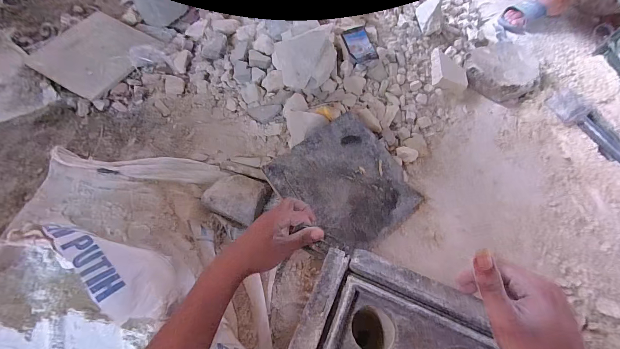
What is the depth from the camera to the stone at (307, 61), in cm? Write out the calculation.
Opposite edges: (272, 61), (333, 38)
Physical span across the line of sight ≈ 14.6 cm
Span in pixels = √((333 − 272)² + (61 − 38)²) = 65 px
Focal length ≈ 290 px
Depth = focal length × physical span / span in pixels = 290 × 14.6 / 65 = 65.1 cm
